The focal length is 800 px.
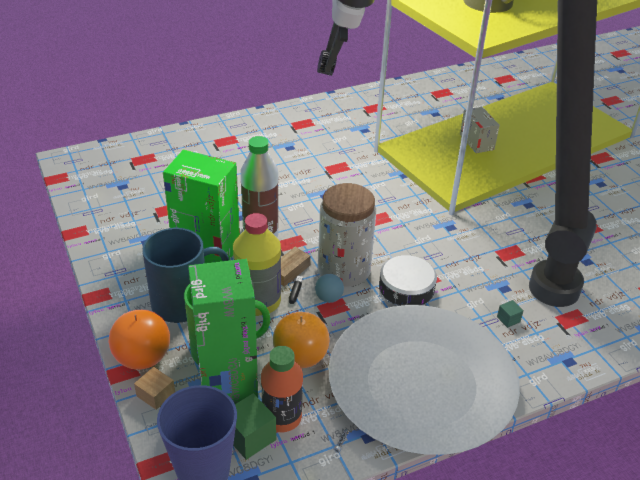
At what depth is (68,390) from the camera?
5.995ft

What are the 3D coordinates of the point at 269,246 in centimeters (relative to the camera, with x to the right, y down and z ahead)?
(-7.0, 0.9, 110.1)

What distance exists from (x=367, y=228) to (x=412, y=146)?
383 mm

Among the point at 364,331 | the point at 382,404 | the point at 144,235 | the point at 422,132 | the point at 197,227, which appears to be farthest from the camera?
the point at 422,132

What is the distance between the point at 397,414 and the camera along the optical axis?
3.396 feet

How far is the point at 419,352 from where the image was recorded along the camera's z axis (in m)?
1.116

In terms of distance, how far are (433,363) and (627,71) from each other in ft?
3.254

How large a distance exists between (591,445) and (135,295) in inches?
43.40

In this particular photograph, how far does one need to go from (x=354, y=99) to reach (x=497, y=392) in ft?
2.533

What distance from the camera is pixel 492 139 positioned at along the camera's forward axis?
1461mm

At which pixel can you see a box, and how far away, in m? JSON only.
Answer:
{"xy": [204, 199], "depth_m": 1.158}

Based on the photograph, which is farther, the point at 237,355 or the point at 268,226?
the point at 268,226

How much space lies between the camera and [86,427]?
1.753 m

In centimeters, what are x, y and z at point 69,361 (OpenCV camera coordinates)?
(-59.3, 28.8, 189.2)

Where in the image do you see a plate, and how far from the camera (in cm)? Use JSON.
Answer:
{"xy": [424, 379], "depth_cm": 108.0}

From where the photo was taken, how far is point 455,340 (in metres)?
1.128

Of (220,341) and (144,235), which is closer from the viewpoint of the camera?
(220,341)

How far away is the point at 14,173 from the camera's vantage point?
2442mm

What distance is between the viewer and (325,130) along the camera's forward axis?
1.541 m
